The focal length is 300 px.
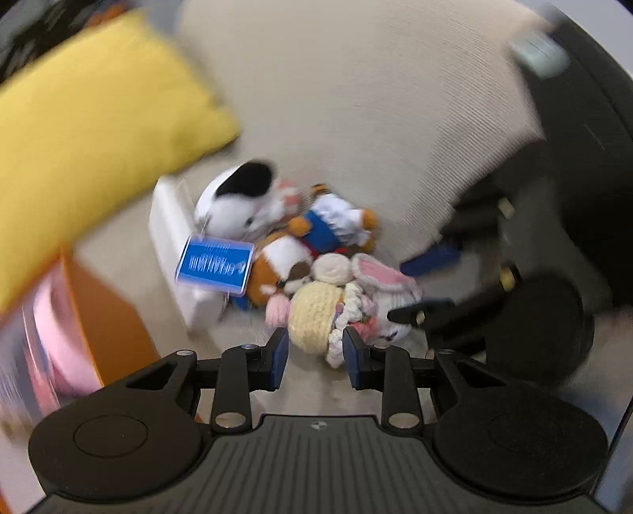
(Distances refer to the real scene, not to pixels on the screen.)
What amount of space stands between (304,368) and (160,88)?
1.289 feet

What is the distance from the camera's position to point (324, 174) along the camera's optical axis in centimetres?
30.2

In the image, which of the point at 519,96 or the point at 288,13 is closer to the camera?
the point at 519,96

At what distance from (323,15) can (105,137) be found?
300 millimetres

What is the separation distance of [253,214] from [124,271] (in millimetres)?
181

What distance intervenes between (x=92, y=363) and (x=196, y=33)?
0.53m

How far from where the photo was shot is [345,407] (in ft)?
0.77

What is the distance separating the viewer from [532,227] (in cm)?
9.9

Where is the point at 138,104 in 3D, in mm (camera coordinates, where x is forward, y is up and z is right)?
(302, 204, -244)

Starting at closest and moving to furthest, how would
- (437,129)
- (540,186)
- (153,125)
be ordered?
(540,186) → (437,129) → (153,125)

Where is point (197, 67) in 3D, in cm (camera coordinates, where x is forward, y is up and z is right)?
(40.9, 33.1, -21.7)

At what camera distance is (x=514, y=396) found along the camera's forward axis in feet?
0.19

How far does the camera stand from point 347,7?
198 mm

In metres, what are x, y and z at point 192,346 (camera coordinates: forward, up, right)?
(0.257, -0.084, -0.124)

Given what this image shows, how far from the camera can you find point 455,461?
0.140 feet

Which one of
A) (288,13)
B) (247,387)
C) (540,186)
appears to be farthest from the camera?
(288,13)

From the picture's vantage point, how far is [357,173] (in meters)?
0.27

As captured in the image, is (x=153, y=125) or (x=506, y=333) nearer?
(x=506, y=333)

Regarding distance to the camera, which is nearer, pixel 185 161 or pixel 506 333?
pixel 506 333

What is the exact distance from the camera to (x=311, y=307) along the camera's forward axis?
0.20 meters

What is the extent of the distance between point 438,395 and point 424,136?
19.0cm

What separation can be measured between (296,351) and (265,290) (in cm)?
6.6

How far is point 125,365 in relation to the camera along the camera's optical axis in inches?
6.46
